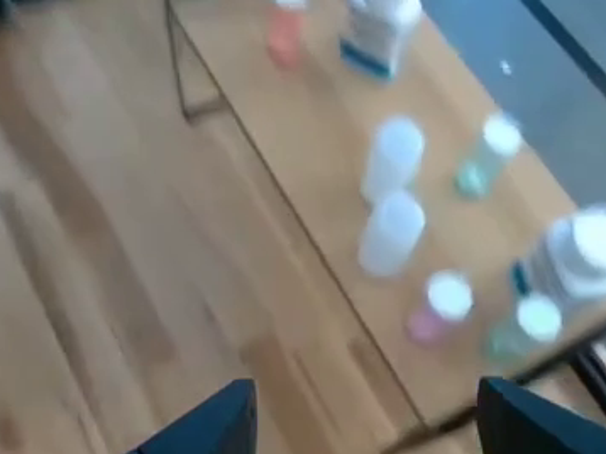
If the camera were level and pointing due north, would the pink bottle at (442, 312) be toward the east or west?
east
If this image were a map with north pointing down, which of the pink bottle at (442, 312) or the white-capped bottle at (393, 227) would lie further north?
the pink bottle
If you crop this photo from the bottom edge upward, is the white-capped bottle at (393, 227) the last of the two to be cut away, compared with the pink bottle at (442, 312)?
yes
